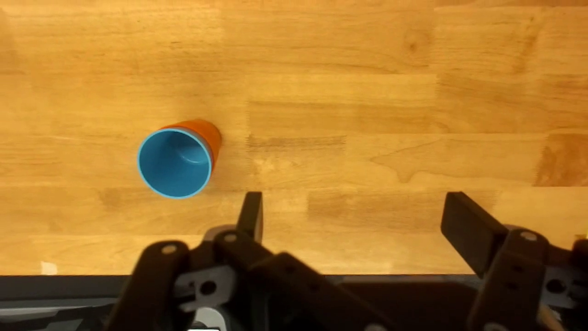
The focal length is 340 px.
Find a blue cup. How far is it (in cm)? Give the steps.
Location: (174, 159)
Opposite edges: (138, 162), (212, 162)
Size in the image = 212 - 138 = 74 px
Real size ~ 9.2 cm
Depth = focal length * real size / size in the image = 340 * 9.2 / 74 = 42.3 cm
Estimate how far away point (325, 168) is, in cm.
46.4
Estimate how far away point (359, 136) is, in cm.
44.9
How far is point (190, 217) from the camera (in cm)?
49.4
